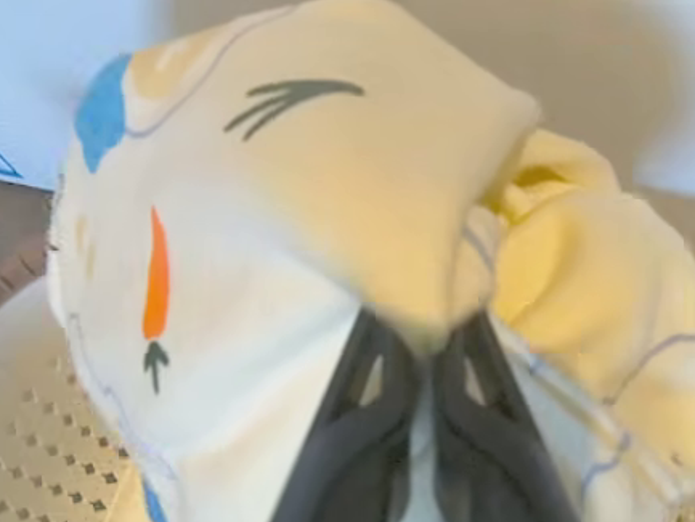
(1) Along the viewing direction, how far away is point (681, 312), in centimetres? Just the number.
Solution: 13.5
(2) Any idea how far point (0, 204) is from point (586, 206), in centimetres? Just the number.
Solution: 40.7
(3) Length of the straight line joining point (581, 4) and point (435, 4), in centimetres? Just the number.
Solution: 3.9
(4) What's the range from the camera to point (581, 4), in centimetres? Just the number.
Solution: 19.4
(5) What is the depth value of point (586, 206), in centimetres? Just the number.
Solution: 13.5
(6) Quick check: how far is point (20, 74) from point (681, 312), in centimetres? Just the number.
Solution: 26.3
